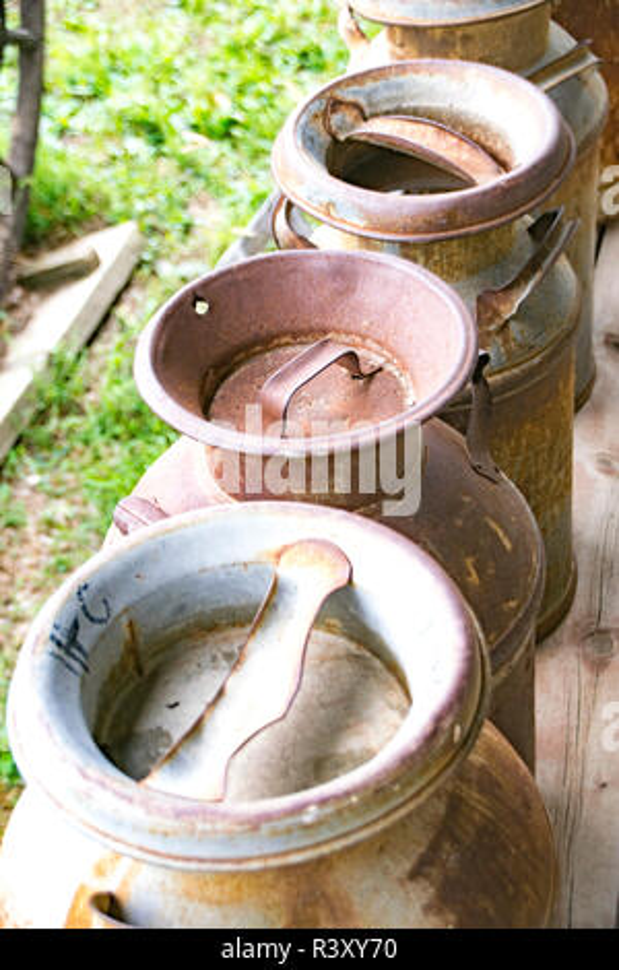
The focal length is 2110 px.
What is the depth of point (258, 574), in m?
1.216
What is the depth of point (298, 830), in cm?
105.1
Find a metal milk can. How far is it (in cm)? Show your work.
Location: (463, 238)
Edges: (380, 69), (570, 601)
Size in pixels = sqrt((570 - 380)**2 + (601 - 69)**2) = 565 px
True size ~ 43.2 cm
Depth = focal length * true size / size in pixels = 2110 * 43.2 / 565 = 161.3 cm
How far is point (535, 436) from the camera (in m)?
1.681
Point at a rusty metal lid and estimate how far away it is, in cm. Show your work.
Location: (223, 597)
Edges: (9, 717), (479, 647)
Size in pixels = sqrt((479 - 9)**2 + (717 - 647)**2) = 475 px
True size ~ 26.0 cm
Depth = focal length * true size / size in pixels = 2110 * 26.0 / 475 = 115.5 cm
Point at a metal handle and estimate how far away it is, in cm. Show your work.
Location: (256, 673)
Edges: (184, 797), (333, 543)
Size in pixels = sqrt((333 - 184)**2 + (797 - 543)**2) = 294 px
True size ~ 16.0 cm
Depth = focal length * true size / size in pixels = 2110 * 16.0 / 294 = 114.8 cm
